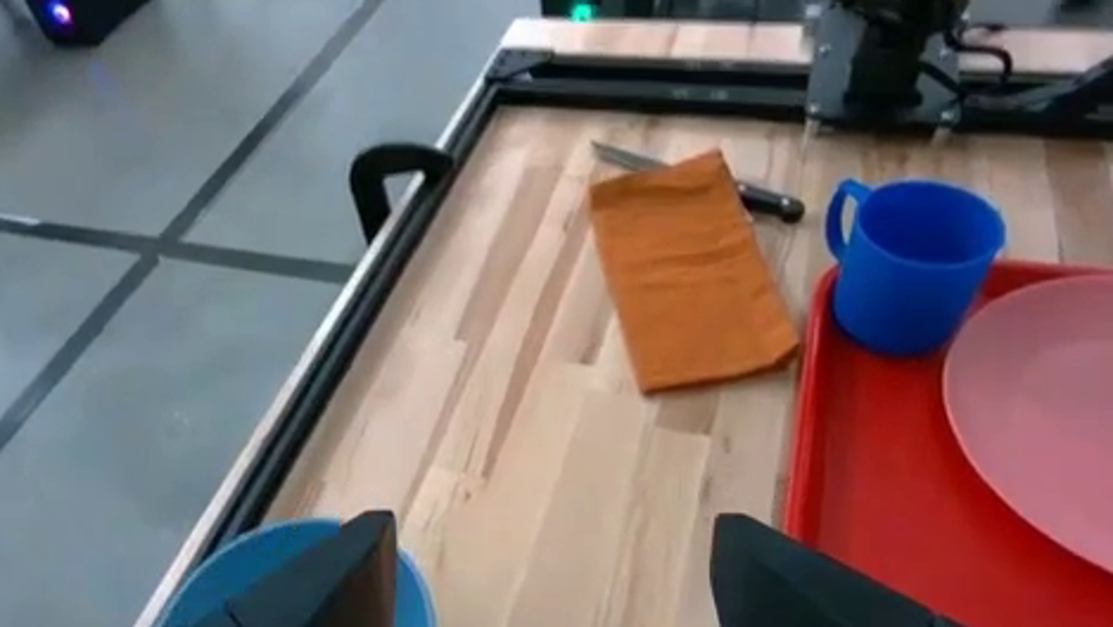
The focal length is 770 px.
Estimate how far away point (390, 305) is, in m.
0.63
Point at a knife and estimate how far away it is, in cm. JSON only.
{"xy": [762, 200], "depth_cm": 64.4}
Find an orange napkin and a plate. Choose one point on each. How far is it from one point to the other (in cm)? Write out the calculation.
Orange napkin: at (706, 319), depth ≈ 57.2 cm
Plate: at (1099, 362), depth ≈ 50.7 cm
Offset in the image plane ≈ 25.0 cm
Depth offset = 57.2 − 50.7 = 6.5 cm
Distance = √(offset in the image plane² + depth offset²) = √(25.0² + 6.5²) = 25.8 cm
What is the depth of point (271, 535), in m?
0.43
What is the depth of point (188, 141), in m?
2.51
